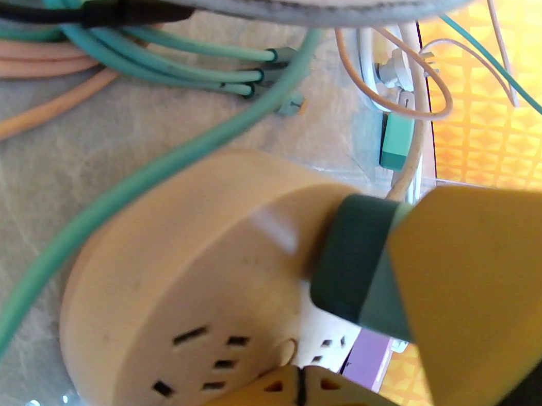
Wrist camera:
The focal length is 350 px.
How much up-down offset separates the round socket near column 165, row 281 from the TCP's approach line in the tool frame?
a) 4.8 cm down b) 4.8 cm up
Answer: b
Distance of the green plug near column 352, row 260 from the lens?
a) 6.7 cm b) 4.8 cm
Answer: a
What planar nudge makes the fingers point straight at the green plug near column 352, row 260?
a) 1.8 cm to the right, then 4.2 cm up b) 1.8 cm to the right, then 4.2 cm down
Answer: a
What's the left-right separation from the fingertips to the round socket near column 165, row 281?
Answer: 1.5 cm to the left
